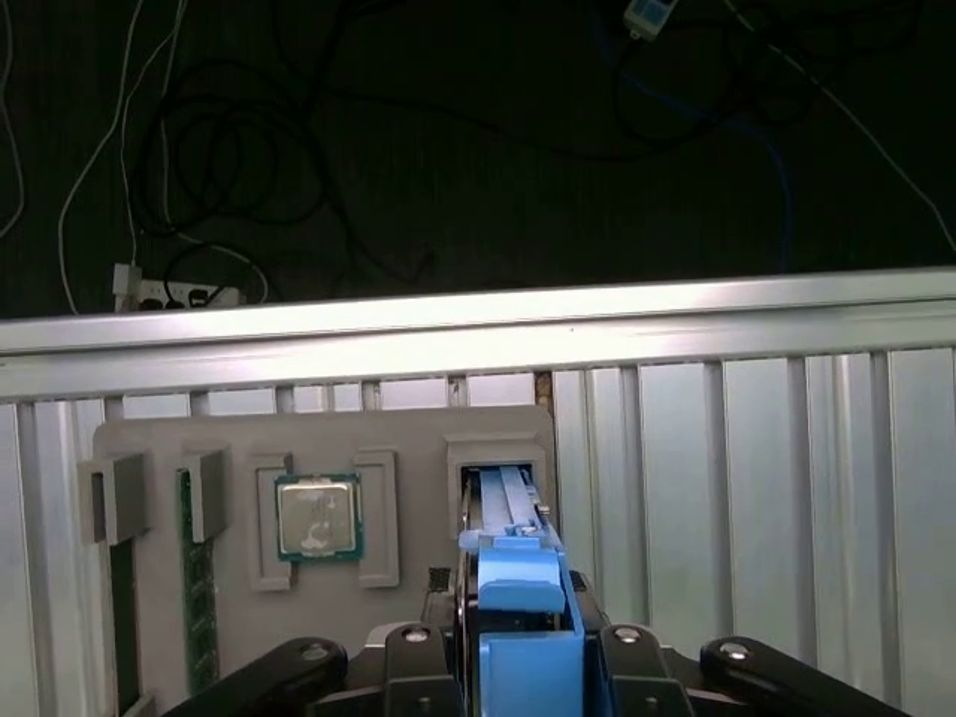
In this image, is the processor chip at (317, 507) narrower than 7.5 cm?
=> Yes.
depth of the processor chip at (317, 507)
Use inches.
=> 10.0 in.
